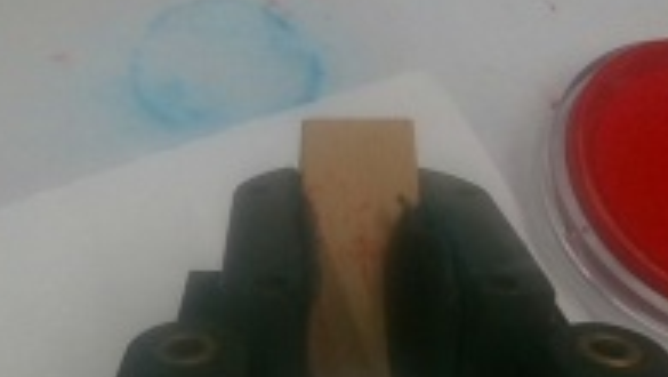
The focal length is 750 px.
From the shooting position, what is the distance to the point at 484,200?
100 millimetres

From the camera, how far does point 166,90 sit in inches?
7.34

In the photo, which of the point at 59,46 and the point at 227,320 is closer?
the point at 227,320

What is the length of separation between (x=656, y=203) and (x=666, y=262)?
0.015 meters

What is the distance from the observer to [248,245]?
0.286 ft

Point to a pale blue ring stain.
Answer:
(231, 59)

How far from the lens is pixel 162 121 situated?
0.596 ft

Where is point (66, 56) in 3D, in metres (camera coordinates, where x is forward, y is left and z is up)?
(0.188, 0.069, 0.034)

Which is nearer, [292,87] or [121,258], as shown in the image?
[121,258]

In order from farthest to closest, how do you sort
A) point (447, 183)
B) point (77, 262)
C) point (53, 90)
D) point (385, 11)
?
point (385, 11), point (53, 90), point (77, 262), point (447, 183)

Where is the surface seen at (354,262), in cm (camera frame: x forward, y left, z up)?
(9.8, -0.3, -1.0)

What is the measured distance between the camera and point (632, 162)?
6.89 inches

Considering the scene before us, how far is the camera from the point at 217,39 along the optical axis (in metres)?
0.196

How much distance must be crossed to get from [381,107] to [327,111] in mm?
14

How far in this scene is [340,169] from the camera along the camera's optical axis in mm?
103

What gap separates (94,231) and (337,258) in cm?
8.6

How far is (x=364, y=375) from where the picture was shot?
0.093 metres

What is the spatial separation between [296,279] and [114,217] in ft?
0.321

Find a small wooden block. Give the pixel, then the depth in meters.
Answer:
(357, 241), 0.099 meters
